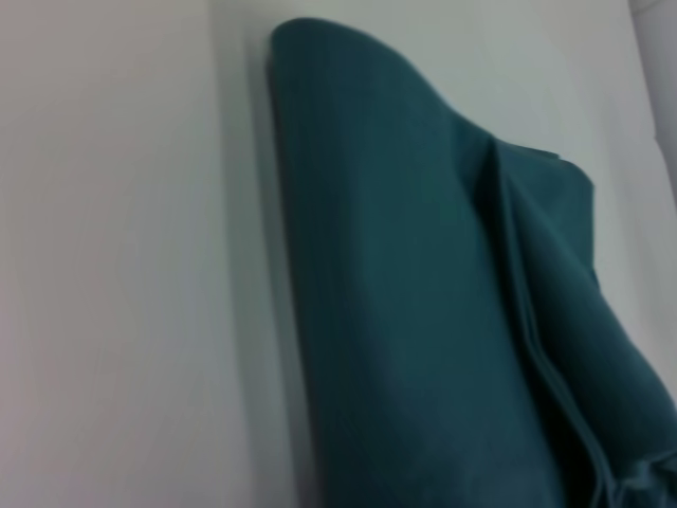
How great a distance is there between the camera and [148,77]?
7.15 inches

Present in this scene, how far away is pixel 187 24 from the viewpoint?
0.651ft

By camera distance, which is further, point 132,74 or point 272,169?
point 272,169

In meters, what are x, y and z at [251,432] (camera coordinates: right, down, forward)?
(-0.022, 0.048, 0.177)

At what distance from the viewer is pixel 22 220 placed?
5.63 inches

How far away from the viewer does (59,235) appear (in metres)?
0.149

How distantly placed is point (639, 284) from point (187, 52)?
46.1 cm

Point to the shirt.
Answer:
(424, 319)

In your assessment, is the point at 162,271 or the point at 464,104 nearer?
the point at 162,271

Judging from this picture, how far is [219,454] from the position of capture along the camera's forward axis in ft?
0.547

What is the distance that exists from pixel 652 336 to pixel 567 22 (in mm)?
273

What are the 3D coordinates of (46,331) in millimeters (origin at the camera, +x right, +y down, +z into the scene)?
(-62, 16, 140)

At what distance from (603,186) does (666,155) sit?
314mm

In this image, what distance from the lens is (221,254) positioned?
0.184 metres

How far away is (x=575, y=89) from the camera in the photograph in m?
0.529

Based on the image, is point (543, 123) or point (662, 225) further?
point (662, 225)

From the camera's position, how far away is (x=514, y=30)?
17.40 inches

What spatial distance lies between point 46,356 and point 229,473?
0.186 ft
